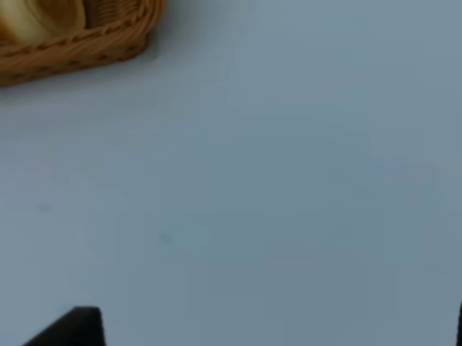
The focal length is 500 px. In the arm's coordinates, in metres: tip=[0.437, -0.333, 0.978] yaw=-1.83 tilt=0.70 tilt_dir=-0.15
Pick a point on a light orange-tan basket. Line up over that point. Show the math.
Light orange-tan basket: pixel (117, 33)
Spot straight below the gripper: (286, 344)
Gap right in the picture ≈ -0.119 m
Gap up in the picture ≈ 0.217 m
Picture right, in the arm's axes = (cos(yaw), sin(yaw)) = (cos(-1.83), sin(-1.83)) = (-0.256, -0.967)
Picture up, in the arm's axes = (-sin(yaw), cos(yaw)) = (0.967, -0.256)
Move = gap right × picture right + gap up × picture up = -0.119 × (-0.256, -0.967) + 0.217 × (0.967, -0.256) = (0.240, 0.060) m
Goal = tip + move = (0.437, -0.333) + (0.240, 0.060) = (0.677, -0.273) m
Length of the move = √(0.240² + 0.060²) = 0.247 m
Lined up before moving (within 0.02 m)? 0.247 ≥ 0.02, so no
